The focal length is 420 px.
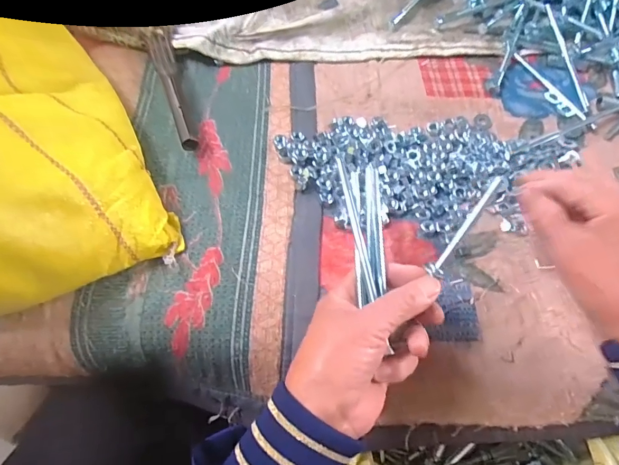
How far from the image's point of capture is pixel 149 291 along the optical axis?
329 millimetres

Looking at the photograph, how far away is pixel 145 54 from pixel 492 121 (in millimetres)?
392

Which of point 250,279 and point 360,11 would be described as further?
point 360,11

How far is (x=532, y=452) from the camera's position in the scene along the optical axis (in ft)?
1.604

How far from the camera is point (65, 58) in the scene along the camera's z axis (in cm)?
40.3

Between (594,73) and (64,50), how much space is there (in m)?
0.571

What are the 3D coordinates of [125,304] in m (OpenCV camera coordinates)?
(-0.143, 0.056, 0.323)

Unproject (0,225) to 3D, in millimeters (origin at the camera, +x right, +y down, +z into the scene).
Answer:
(-205, -4, 275)

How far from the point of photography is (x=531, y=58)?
49.4cm

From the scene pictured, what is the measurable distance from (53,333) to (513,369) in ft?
1.187

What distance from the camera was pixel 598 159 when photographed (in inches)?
16.68

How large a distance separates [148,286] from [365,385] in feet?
0.618

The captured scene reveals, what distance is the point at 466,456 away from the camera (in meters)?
0.435

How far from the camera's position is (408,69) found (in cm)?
47.6

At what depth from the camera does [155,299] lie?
0.327 m

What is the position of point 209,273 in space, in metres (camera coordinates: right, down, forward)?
(-0.081, 0.033, 0.339)

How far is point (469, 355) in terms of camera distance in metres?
0.324

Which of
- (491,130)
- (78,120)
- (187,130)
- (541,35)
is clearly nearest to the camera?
(78,120)

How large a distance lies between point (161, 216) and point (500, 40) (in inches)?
17.35

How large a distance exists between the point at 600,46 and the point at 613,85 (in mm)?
50

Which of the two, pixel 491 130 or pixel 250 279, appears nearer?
pixel 250 279

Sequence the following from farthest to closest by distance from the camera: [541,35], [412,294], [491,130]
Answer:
[541,35], [491,130], [412,294]

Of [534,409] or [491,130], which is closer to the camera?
[534,409]
